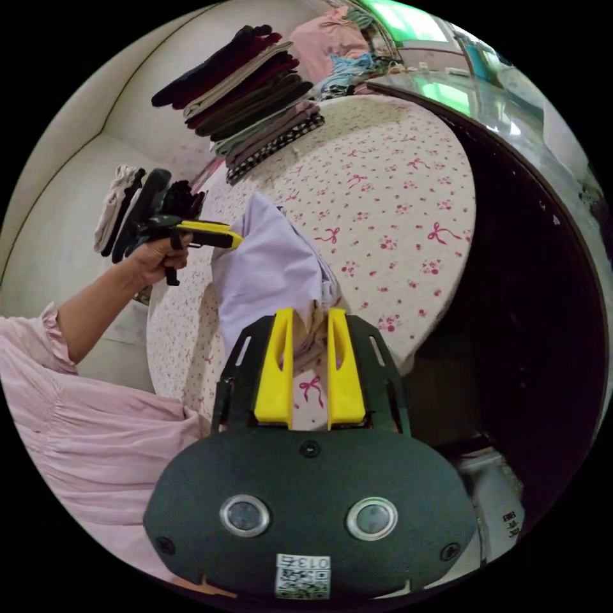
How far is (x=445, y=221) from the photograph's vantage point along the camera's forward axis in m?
0.176

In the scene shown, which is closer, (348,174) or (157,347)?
(348,174)

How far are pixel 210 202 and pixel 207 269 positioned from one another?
521mm

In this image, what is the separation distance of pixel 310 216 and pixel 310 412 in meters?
0.320

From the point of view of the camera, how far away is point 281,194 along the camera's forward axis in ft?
1.244

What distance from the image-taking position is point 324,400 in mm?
206

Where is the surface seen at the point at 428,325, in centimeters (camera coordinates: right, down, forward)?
(13.3, 1.5, 16.9)

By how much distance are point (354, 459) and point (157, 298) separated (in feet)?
3.726

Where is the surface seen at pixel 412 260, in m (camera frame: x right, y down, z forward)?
(0.130, -0.063, 0.193)

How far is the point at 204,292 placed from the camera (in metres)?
0.447

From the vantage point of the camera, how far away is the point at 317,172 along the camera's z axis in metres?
0.334

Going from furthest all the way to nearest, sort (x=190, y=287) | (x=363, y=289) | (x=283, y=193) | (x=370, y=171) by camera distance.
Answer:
(x=190, y=287), (x=283, y=193), (x=370, y=171), (x=363, y=289)

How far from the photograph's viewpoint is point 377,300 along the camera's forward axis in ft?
0.677

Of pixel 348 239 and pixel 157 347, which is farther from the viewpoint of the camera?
pixel 157 347

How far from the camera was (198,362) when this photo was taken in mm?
384

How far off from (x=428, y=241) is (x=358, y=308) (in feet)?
0.420

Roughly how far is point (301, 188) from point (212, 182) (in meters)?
0.937

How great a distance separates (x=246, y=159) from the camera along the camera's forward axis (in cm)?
52.5

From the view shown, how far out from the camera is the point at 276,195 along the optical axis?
0.390m

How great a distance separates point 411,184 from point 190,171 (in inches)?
149.54

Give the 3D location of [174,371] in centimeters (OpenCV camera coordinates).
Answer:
(-42.0, 19.1, 45.7)

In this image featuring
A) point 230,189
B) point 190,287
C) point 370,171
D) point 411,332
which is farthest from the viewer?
point 230,189

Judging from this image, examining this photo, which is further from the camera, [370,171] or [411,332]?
[370,171]
